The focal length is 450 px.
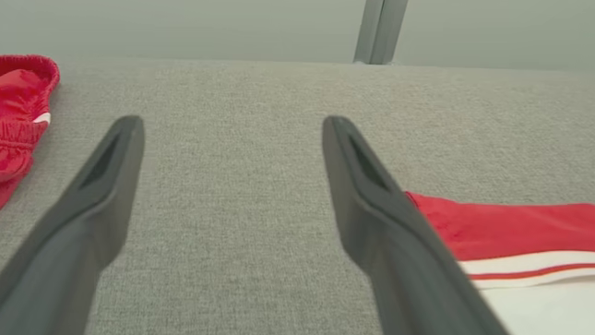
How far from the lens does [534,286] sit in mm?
265

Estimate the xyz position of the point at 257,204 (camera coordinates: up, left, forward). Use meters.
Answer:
(-0.023, 0.025, 0.288)

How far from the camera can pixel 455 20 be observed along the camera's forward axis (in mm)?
830

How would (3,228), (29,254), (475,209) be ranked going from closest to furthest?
(29,254)
(3,228)
(475,209)

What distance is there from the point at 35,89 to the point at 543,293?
365 millimetres

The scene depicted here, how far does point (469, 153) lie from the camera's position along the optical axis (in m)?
0.369

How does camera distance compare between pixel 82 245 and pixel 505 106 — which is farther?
pixel 505 106

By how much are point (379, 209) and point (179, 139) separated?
266 millimetres

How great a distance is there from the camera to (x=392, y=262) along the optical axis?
8.0cm

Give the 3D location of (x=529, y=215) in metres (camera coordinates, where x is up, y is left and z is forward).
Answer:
(-0.027, -0.135, 0.298)

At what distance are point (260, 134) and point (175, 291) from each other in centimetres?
15.1

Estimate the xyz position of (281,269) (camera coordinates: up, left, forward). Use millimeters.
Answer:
(-55, 9, 255)

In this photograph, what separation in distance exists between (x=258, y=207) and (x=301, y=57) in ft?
1.841

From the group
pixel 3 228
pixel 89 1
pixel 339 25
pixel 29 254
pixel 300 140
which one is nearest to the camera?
pixel 29 254

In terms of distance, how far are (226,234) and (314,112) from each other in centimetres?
16.1

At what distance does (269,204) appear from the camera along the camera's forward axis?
290 mm

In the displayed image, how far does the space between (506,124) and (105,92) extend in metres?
0.347

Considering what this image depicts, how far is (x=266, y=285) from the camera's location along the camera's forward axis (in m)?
0.246

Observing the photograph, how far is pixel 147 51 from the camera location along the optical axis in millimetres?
733

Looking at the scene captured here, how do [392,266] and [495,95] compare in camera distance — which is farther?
[495,95]

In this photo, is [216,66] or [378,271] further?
[216,66]

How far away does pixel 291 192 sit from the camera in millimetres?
301

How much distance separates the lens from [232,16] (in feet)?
2.411
